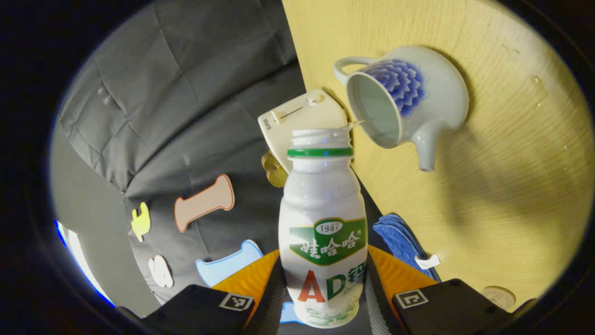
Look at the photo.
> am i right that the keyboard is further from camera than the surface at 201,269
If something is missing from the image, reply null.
null
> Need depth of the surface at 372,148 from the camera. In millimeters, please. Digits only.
344
